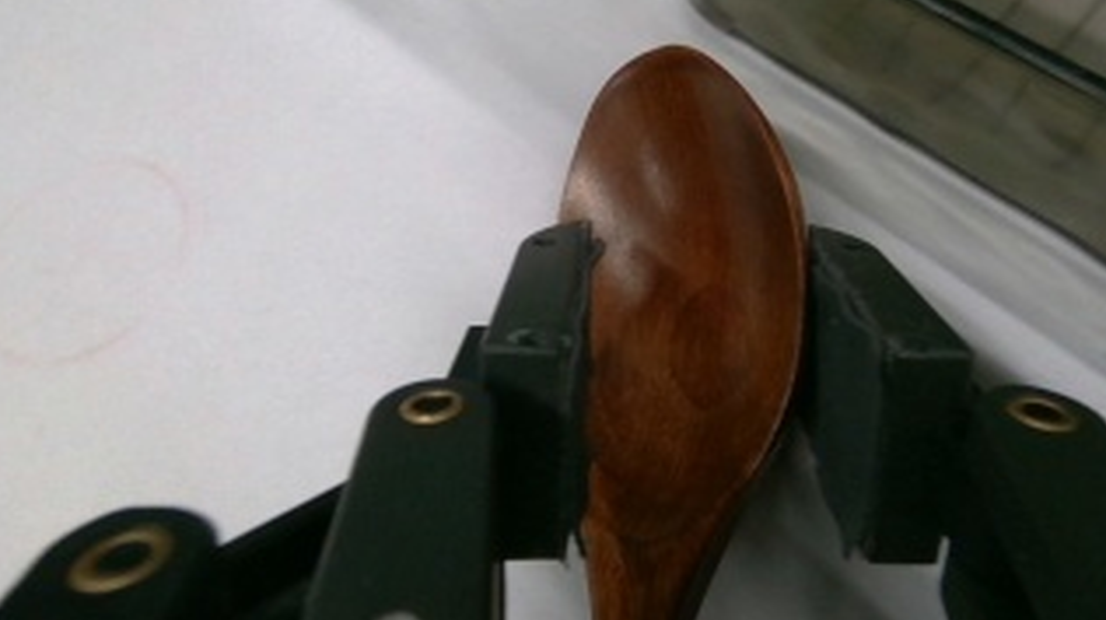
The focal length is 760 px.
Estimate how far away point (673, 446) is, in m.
0.08
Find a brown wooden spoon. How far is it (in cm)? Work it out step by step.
Pixel: (680, 187)
Edges: (671, 49), (706, 588)
Apparent span = √((706 - 671)² + (588 - 49)²) = 540 px
True span ≈ 6.2 cm
Distance from the camera = focal length × true span / apparent span = 760 × 6.2 / 540 = 8.7 cm
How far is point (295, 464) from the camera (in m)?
0.11
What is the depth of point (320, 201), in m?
0.13
